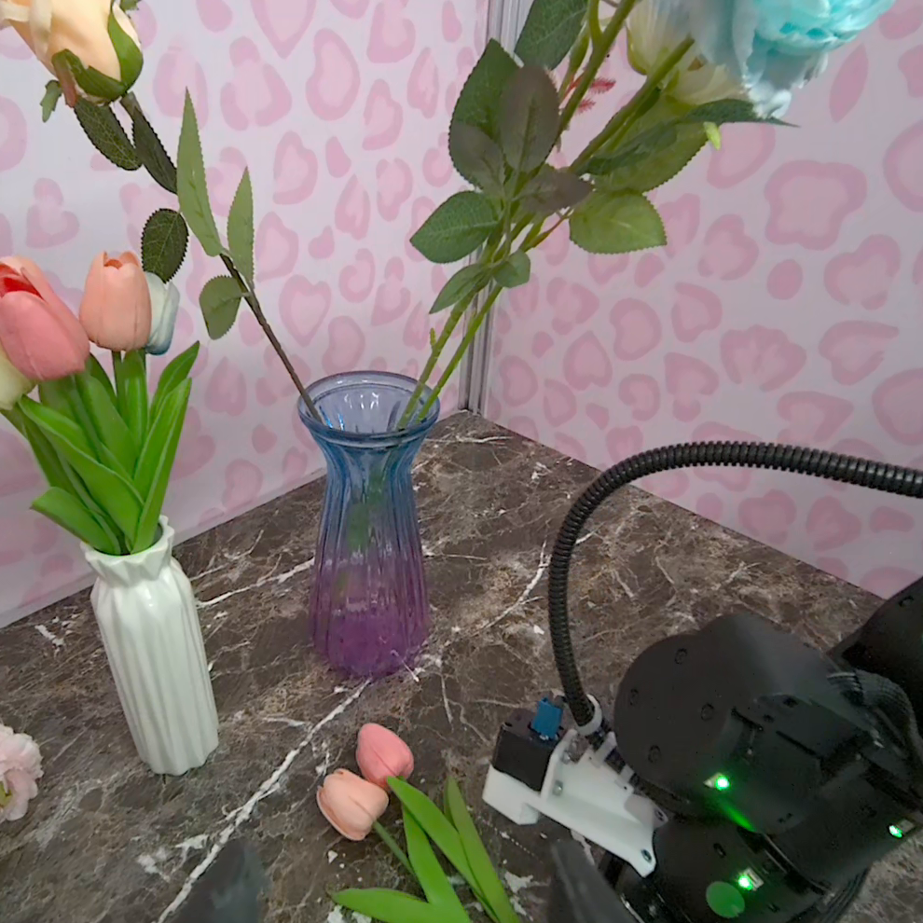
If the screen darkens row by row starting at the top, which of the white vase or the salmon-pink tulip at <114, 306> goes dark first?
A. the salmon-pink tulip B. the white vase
A
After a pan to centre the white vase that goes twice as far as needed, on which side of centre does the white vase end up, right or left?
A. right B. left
A
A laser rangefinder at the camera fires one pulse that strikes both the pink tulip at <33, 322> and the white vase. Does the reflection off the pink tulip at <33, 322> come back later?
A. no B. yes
A
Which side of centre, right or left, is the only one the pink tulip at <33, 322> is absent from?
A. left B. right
B
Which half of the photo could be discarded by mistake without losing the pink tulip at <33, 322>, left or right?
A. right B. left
A
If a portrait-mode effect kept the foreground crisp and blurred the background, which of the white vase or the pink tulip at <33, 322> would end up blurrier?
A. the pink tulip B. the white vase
B
